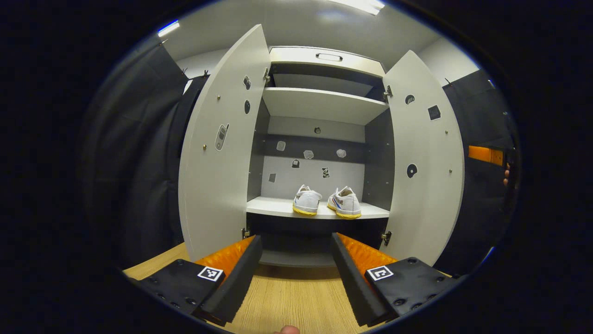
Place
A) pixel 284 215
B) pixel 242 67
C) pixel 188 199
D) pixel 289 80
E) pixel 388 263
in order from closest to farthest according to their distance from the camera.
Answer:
pixel 388 263 < pixel 188 199 < pixel 242 67 < pixel 284 215 < pixel 289 80

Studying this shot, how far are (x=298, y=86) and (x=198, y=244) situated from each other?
2.567 ft

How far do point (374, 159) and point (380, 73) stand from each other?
1.456ft

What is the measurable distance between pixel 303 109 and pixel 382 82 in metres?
0.388

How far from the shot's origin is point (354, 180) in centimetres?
69.9

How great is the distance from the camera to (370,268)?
0.233ft

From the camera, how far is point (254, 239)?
0.137 metres

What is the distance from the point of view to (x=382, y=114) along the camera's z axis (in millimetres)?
512

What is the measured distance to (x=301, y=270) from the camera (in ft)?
1.606

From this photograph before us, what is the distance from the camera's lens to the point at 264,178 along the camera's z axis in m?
0.687

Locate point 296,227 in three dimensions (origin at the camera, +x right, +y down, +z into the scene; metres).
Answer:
(0.007, 0.342, 0.714)

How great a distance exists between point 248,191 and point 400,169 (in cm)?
51.1

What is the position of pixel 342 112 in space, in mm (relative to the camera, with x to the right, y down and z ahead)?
(206, -280, 584)

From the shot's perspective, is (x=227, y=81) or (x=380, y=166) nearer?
(x=227, y=81)

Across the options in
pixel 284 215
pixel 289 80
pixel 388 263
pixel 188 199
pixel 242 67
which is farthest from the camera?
pixel 289 80

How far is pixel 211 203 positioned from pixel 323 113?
0.597 meters

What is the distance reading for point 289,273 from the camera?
1.526 ft

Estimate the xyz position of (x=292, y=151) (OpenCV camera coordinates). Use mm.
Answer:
(-13, -91, 690)

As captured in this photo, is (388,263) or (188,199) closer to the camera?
(388,263)

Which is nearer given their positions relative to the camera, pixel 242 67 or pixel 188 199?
pixel 188 199

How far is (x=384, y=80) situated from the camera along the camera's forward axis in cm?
42.9

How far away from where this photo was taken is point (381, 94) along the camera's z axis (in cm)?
48.1

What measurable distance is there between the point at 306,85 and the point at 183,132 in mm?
868
